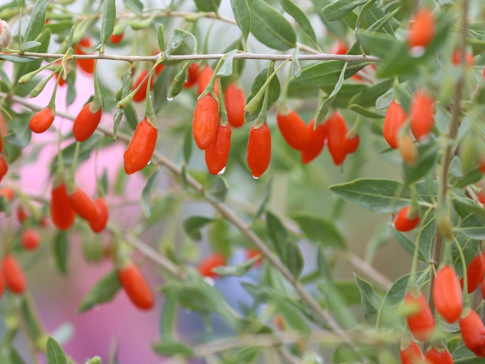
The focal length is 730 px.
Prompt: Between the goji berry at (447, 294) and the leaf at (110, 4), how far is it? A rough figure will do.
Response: approximately 6in

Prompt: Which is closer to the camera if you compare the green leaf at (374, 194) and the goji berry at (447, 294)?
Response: the goji berry

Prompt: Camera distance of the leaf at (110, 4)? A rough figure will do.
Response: approximately 10in

